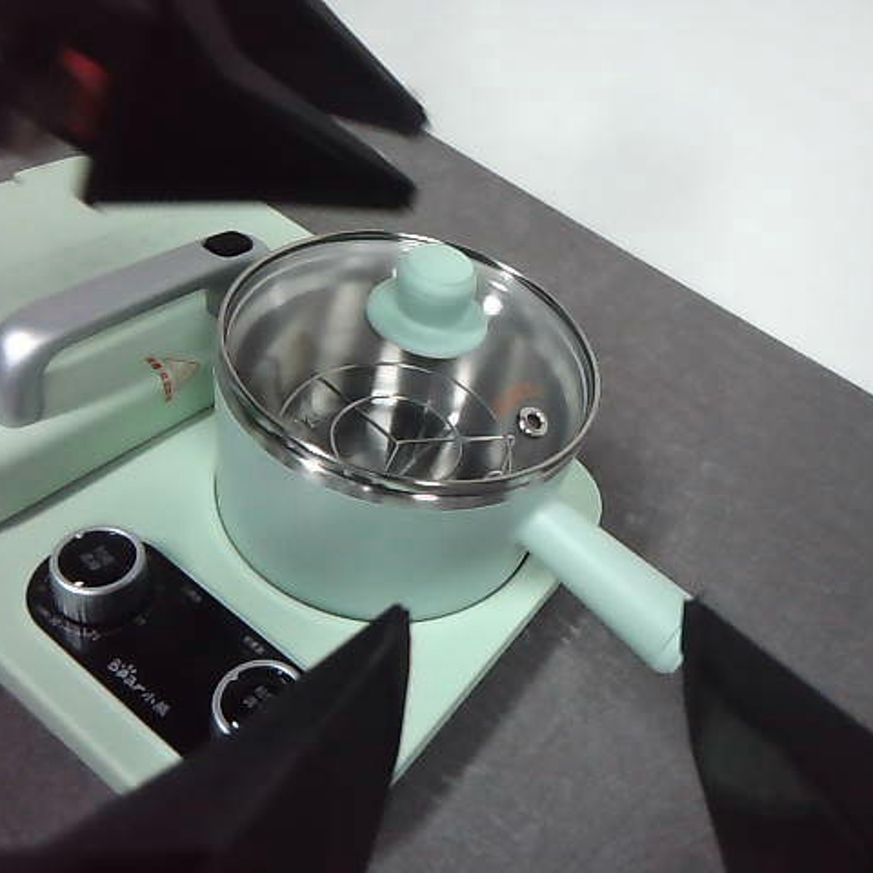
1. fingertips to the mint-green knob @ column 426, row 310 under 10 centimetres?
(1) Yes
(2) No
2
